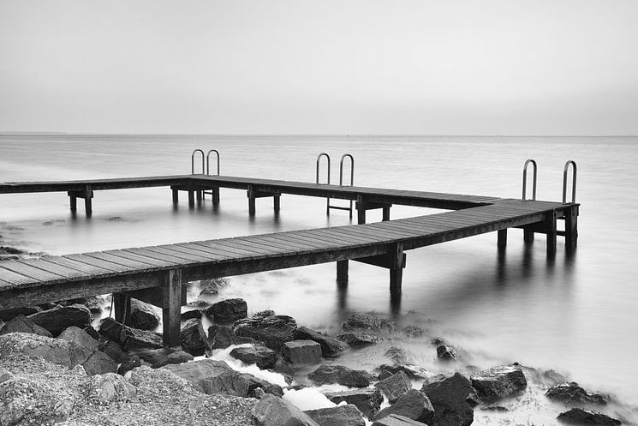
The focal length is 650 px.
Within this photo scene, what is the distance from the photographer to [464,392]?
14.2 feet

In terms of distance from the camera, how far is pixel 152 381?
3.99 meters

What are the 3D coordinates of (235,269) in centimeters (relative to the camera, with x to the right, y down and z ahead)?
(-75, 51, 591)

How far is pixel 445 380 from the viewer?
14.5 ft

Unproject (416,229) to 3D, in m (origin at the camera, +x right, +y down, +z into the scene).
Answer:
(1.17, 0.19, 7.79)

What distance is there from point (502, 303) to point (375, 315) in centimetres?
183

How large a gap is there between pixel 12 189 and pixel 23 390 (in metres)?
10.6

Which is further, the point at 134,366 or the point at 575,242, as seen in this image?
the point at 575,242

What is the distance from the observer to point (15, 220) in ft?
48.6

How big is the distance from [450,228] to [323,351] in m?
2.83

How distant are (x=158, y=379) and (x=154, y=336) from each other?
1.76m

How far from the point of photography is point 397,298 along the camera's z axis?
24.5ft

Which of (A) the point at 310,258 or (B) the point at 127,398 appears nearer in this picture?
(B) the point at 127,398

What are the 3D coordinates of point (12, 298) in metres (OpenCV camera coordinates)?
(-2.18, 0.61, 4.69)

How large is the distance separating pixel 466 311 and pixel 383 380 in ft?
9.42

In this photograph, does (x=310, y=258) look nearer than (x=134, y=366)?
No

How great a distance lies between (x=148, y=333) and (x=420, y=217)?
453 cm

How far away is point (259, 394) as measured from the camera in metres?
4.34

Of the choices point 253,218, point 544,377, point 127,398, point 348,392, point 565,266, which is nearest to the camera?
point 127,398

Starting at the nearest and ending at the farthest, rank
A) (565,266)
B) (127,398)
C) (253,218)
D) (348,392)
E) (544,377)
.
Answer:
1. (127,398)
2. (348,392)
3. (544,377)
4. (565,266)
5. (253,218)

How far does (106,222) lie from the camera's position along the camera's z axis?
1422cm

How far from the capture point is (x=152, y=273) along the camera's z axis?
5.41m

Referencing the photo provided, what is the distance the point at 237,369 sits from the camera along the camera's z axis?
5090mm
